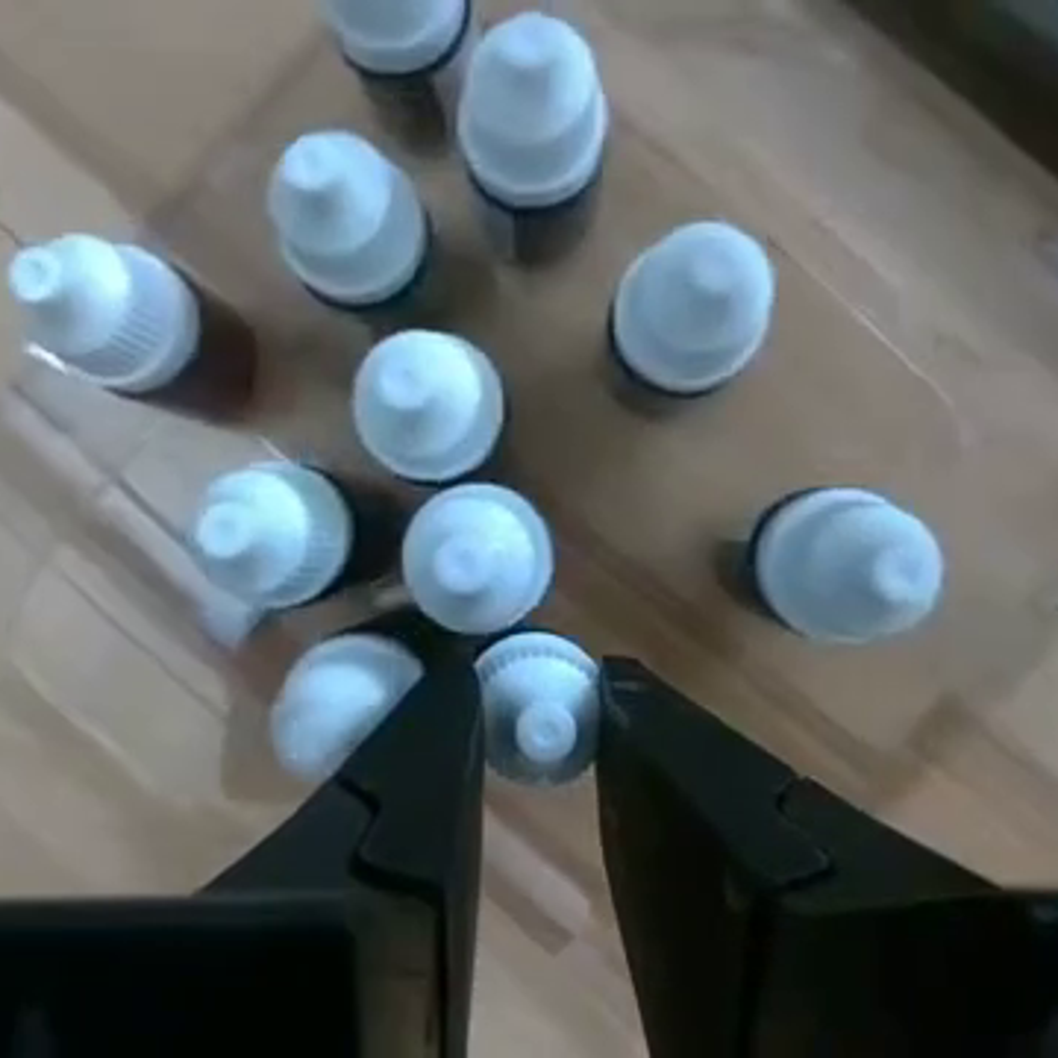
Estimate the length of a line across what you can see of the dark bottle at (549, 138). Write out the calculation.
Real size ~ 1.7 cm
Endpoints: (459, 138), (603, 138)
Apparent size = 603 - 459 = 144 px
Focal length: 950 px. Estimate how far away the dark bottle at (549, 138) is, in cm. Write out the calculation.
Distance = focal length * real size / apparent size = 950 * 1.7 / 144 = 11.2 cm
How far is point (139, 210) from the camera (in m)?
0.15
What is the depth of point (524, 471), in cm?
14.9
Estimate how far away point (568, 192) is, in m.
0.12
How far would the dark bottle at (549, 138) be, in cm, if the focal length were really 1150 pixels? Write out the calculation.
Distance = focal length * real size / apparent size = 1150 * 1.7 / 144 = 13.6 cm
